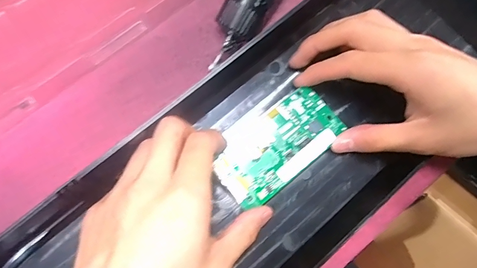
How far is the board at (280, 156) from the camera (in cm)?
25.6
